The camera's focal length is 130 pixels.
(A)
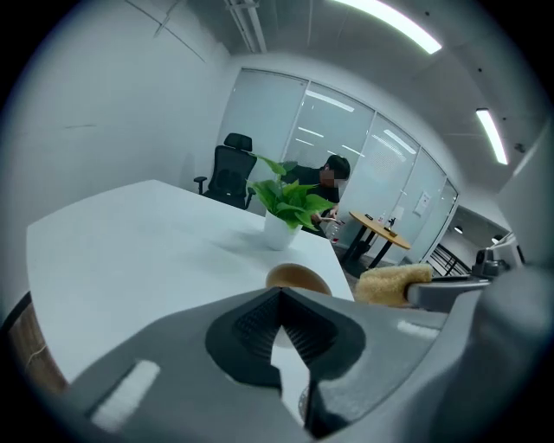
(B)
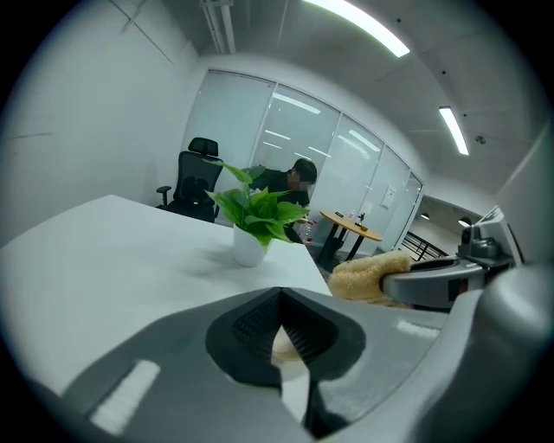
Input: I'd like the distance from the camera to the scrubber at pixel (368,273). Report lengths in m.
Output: 0.12 m
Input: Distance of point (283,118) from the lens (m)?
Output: 1.59 m
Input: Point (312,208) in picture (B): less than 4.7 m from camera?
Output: Yes
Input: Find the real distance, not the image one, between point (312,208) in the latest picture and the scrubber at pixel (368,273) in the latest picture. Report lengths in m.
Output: 2.07 m
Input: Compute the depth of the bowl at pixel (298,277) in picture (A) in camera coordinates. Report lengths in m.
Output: 0.22 m
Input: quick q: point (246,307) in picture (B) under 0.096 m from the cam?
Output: Yes
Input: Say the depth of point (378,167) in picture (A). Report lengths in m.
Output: 1.67 m
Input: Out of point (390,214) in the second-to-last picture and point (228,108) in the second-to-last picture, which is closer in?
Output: Point (228,108) in the second-to-last picture
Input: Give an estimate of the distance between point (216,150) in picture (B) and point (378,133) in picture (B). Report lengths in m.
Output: 2.69 m
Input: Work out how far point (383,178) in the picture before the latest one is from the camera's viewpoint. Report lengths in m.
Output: 1.71 m
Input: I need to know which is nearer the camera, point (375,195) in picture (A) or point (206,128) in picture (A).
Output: Point (206,128) in picture (A)
